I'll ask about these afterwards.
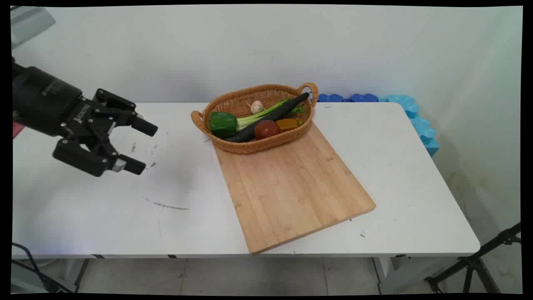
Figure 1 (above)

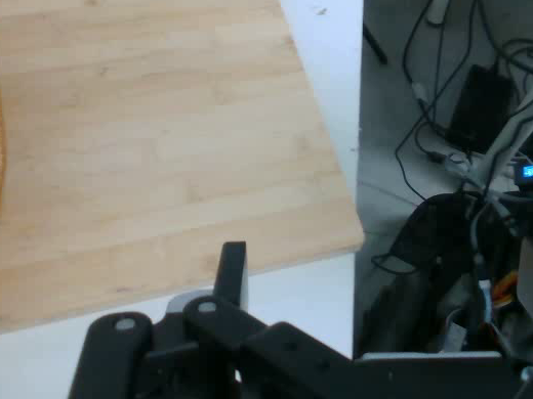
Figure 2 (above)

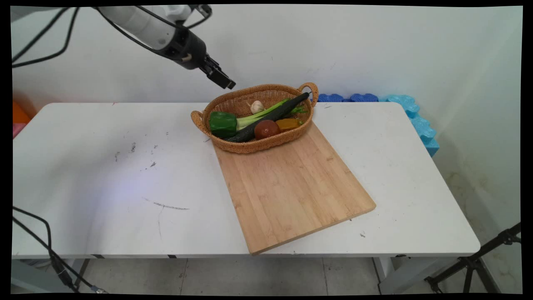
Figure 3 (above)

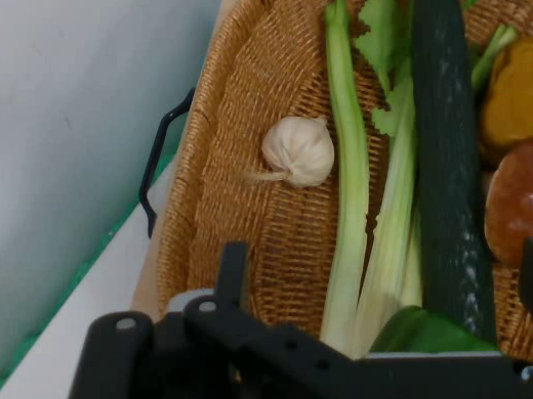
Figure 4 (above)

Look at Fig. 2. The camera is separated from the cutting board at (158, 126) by 0.570 meters.
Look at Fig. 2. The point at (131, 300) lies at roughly 0.492 meters from the camera.
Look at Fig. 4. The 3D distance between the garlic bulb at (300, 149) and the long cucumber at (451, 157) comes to 0.095 meters.
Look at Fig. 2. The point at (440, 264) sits 1.027 meters from the camera.
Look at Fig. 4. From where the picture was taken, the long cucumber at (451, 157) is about 0.370 meters away.
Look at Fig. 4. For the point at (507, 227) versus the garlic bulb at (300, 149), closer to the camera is the point at (507, 227).
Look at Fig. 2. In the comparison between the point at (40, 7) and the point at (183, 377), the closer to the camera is the point at (183, 377).
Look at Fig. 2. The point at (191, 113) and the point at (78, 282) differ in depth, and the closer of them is the point at (78, 282).
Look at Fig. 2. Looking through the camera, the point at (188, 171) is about 0.550 meters away.
